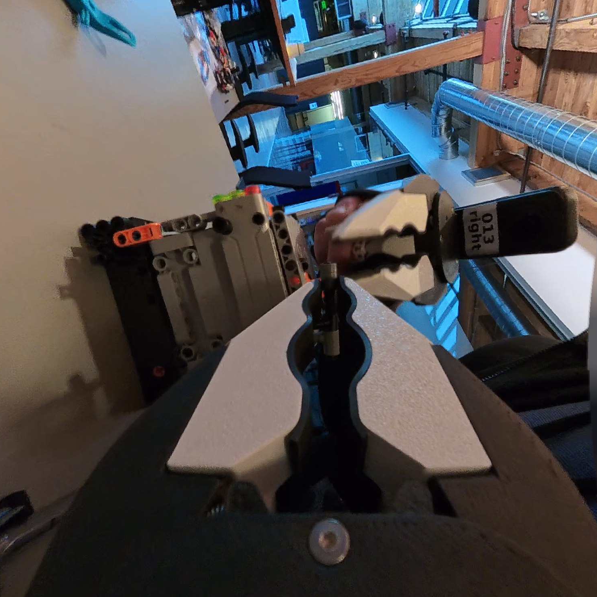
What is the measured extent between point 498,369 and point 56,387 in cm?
35.9

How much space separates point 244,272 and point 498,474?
12.8 cm

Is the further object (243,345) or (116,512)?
(243,345)

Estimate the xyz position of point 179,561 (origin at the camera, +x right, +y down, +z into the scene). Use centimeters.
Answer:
(-1.7, 3.8, 4.7)

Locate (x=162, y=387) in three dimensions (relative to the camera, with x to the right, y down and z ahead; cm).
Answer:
(-7.4, 5.0, 18.7)

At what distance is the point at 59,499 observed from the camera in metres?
0.134

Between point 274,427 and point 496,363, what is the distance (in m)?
0.346

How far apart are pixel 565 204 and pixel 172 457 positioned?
0.257 m

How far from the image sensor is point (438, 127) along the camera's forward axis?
163.83 inches

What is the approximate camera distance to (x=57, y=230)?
16.7cm

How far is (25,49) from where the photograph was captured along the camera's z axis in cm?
17.9

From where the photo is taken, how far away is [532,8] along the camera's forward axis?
9.802 feet

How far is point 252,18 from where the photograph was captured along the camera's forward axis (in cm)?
218.7

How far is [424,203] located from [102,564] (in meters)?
0.233

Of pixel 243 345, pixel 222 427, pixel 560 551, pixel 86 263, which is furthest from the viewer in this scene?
pixel 86 263

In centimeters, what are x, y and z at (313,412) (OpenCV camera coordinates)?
(1.9, 12.6, 34.9)

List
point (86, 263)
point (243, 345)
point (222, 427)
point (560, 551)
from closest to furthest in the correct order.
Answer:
point (560, 551) → point (222, 427) → point (243, 345) → point (86, 263)

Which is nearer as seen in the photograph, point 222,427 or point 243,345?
point 222,427

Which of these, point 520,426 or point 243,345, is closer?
point 520,426

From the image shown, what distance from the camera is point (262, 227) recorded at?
0.154m

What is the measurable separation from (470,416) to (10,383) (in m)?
0.156

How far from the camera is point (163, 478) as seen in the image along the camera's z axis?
6.3 centimetres

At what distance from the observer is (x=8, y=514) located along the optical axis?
112 mm
